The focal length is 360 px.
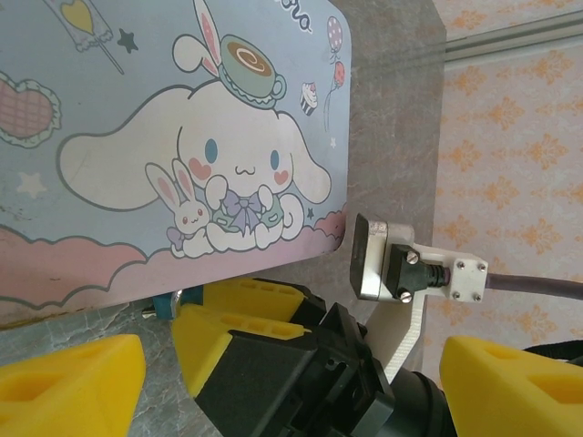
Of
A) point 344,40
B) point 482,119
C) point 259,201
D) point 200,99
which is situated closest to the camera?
point 200,99

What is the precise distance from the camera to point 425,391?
19.3 centimetres

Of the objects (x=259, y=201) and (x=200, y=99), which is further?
(x=259, y=201)

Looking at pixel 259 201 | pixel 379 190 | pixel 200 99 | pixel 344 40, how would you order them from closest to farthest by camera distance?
1. pixel 200 99
2. pixel 259 201
3. pixel 344 40
4. pixel 379 190

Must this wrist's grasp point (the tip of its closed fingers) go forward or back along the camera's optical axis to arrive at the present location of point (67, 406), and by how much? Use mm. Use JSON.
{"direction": "back", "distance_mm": 29}

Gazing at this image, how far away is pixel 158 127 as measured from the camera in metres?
0.109

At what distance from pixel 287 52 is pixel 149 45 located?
66mm

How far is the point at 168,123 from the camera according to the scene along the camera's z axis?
0.111 m

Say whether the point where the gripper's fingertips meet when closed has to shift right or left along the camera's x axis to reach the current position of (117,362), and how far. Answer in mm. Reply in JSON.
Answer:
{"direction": "left", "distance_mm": 40}

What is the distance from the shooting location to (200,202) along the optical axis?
123mm

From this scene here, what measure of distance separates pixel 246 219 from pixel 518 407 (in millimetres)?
101

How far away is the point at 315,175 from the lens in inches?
6.88

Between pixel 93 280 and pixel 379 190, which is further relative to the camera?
pixel 379 190

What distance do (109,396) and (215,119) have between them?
3.49 inches

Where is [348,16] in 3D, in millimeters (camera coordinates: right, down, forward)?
(60, -198, 348)

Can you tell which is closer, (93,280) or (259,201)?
(93,280)

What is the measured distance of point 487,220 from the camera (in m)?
0.628

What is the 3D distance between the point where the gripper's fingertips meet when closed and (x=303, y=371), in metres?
0.071

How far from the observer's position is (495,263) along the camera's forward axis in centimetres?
61.5

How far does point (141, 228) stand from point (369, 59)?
359mm

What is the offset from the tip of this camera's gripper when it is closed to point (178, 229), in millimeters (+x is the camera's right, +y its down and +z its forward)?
(-36, -31, 23)

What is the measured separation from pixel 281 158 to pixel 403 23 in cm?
41.5

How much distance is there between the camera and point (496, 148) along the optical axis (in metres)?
0.632

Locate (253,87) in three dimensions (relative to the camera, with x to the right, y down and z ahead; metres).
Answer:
(-0.013, -0.051, 0.139)

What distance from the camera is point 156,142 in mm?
108

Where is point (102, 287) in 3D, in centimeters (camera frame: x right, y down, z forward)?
(-5.1, 1.9, 9.8)

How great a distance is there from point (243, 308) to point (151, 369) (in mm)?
59
